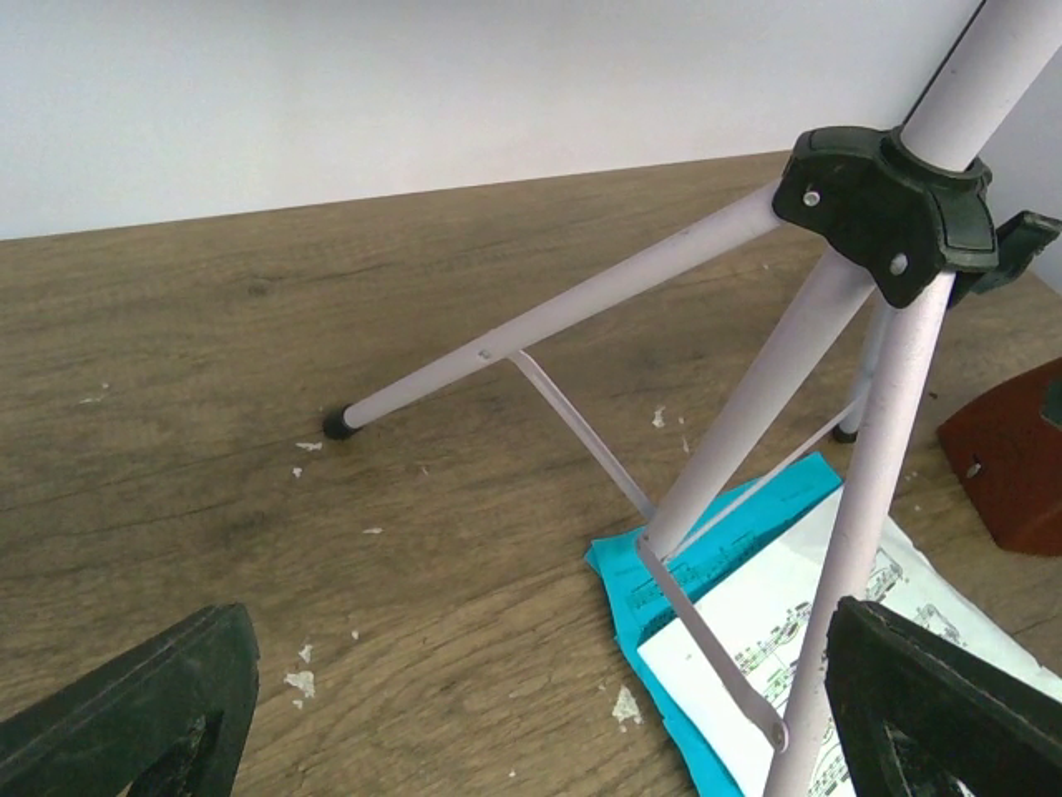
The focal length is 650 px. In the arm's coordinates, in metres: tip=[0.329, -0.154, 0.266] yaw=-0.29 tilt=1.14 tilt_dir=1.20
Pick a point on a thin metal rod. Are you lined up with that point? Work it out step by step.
Thin metal rod: at (747, 220)
Spot straight below the gripper: below the picture
Offset right in the picture: about 0.065 m
Offset up in the picture: about 0.134 m
Picture right, in the arm's axes = (cos(yaw), sin(yaw)) = (cos(-0.29), sin(-0.29)) = (0.958, -0.286)
Picture up, in the arm's axes = (-sin(yaw), cos(yaw)) = (0.286, 0.958)
Move = offset right * picture right + offset up * picture up = 0.065 * (0.958, -0.286) + 0.134 * (0.286, 0.958) = (0.101, 0.110) m
New position = tip + move = (0.329, -0.154) + (0.101, 0.110) = (0.430, -0.044) m
Distance to move = sqrt(0.101^2 + 0.110^2) = 0.149 m
Lined up (within 0.02 m)? 0.149 >= 0.02, so no
